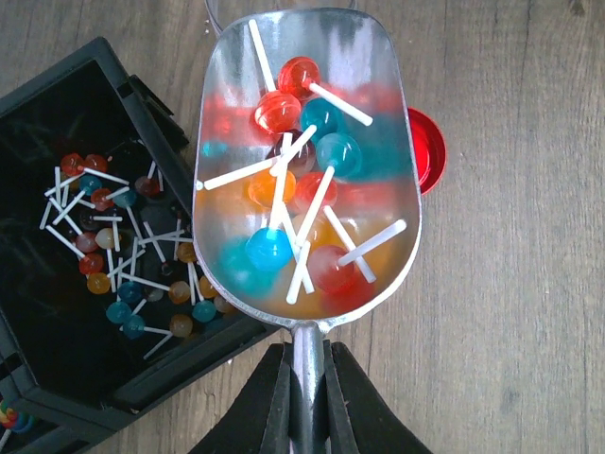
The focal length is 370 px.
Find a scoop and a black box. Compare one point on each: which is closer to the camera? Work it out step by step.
Scoop: at (345, 40), depth ≈ 12.5 cm
Black box: at (72, 373), depth ≈ 19.4 cm
Comparison: 12.5 < 19.4
Closer: scoop
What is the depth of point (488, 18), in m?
0.263
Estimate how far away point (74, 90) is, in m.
0.199
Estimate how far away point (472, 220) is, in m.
0.248
